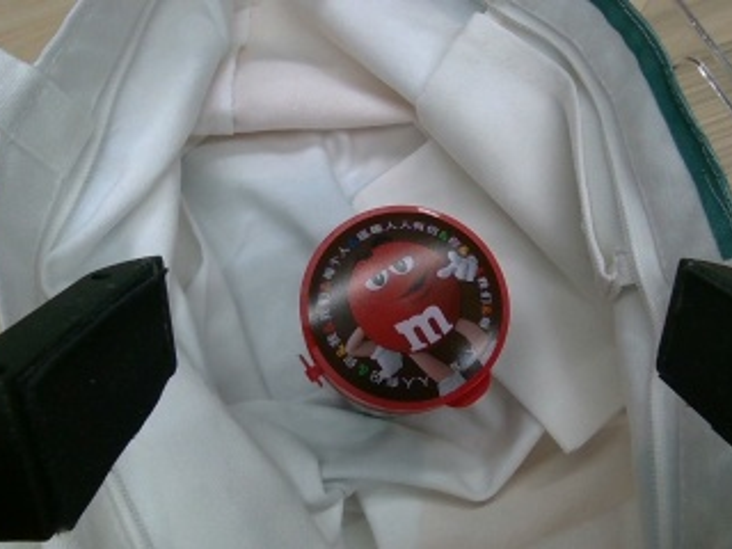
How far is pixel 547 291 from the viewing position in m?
0.225

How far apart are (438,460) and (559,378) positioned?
0.190ft

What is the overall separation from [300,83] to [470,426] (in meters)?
0.176

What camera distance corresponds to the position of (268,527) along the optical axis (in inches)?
6.06

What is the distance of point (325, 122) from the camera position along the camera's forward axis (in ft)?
0.795

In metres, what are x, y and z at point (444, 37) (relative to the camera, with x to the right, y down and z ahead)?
(0.035, -0.105, 0.219)

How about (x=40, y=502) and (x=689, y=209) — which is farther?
(x=689, y=209)

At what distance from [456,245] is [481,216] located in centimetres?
8.9

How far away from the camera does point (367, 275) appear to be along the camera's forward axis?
0.497 feet

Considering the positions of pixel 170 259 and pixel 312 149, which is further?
pixel 312 149

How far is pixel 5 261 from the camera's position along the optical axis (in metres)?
0.157

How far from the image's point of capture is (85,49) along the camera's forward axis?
177mm

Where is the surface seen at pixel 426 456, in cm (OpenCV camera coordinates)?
(2.3, 6.9, 18.8)

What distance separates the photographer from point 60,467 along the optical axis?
0.211 feet

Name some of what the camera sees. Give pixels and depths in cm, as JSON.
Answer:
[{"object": "red-lidded candy tub", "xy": [406, 307], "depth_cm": 14.8}, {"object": "white tote bag", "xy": [536, 147], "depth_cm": 21.2}]

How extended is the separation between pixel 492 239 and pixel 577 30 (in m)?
0.094

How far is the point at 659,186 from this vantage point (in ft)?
0.531

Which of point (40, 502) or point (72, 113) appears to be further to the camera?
point (72, 113)
